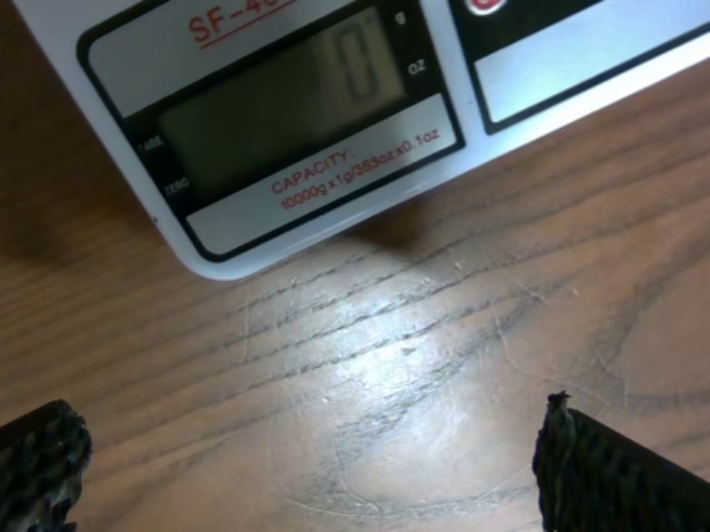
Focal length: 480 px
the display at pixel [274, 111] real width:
21 millimeters
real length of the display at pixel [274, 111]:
52 millimeters
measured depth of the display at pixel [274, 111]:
105 millimeters
